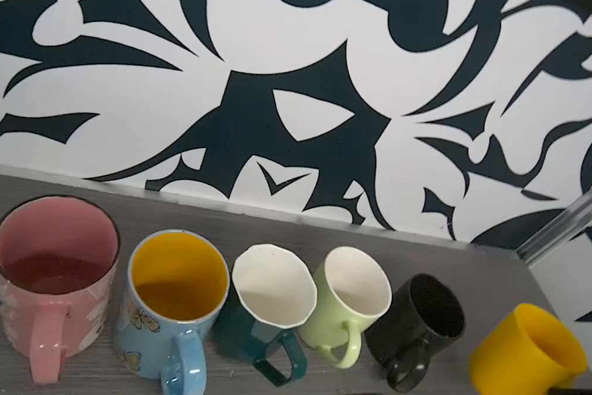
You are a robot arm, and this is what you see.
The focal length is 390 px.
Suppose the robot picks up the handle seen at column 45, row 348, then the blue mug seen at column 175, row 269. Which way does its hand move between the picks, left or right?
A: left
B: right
B
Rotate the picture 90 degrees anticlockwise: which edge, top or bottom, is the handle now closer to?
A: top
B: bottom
B
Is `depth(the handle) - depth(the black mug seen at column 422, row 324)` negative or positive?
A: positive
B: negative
B
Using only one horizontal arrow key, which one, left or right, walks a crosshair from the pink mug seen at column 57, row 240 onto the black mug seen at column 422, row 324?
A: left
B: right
B
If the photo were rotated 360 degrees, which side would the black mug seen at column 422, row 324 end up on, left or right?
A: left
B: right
B
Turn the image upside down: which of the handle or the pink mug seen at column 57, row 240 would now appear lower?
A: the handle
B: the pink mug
B
